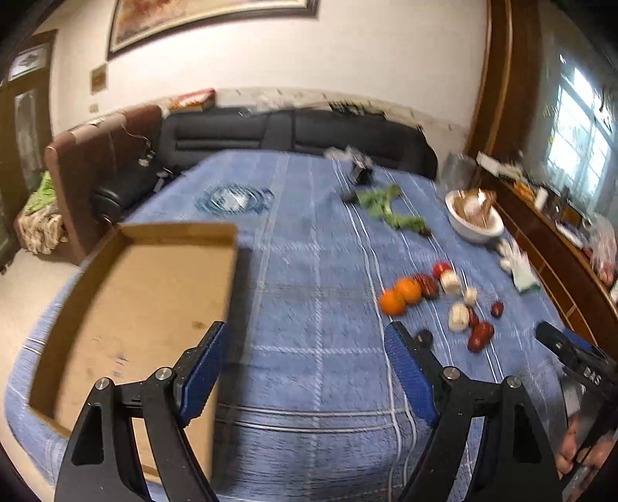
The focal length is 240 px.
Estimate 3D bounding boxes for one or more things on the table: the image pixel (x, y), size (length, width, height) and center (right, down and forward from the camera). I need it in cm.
1. orange fruit: [391, 302], [2.8, 2.4, 2.2], [9.7, 6.3, 26.2] cm

